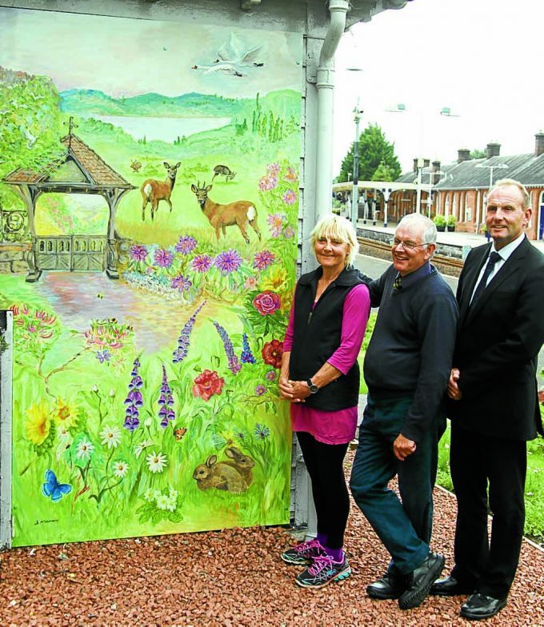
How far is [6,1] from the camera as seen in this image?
4.09 m

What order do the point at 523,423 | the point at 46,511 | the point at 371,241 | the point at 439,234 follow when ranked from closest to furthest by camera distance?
1. the point at 523,423
2. the point at 46,511
3. the point at 371,241
4. the point at 439,234

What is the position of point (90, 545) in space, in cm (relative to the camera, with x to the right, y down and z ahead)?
(-108, 137, 454)

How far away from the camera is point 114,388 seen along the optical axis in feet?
14.7

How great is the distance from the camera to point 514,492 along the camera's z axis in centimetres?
388

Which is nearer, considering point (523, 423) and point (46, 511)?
point (523, 423)

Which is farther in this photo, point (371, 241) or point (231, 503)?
point (371, 241)

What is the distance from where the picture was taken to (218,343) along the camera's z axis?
464 centimetres

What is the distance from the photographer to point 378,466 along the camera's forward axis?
13.4 ft

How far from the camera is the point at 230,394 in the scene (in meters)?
4.68

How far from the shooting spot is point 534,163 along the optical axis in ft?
194

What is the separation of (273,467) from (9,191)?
228 centimetres

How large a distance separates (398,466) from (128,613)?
1.56m

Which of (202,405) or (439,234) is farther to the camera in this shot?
(439,234)

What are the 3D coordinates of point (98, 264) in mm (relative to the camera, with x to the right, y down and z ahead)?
(-993, -282, 4383)

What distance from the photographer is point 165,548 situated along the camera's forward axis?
15.0ft

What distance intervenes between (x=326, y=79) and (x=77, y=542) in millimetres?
3119

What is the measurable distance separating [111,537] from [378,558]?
1615 mm

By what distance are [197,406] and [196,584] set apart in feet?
3.36

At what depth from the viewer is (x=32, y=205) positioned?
4.25 metres

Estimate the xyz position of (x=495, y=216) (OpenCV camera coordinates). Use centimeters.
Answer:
(111, -48, 380)

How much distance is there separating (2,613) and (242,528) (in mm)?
1542

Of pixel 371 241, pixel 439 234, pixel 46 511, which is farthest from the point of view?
pixel 439 234
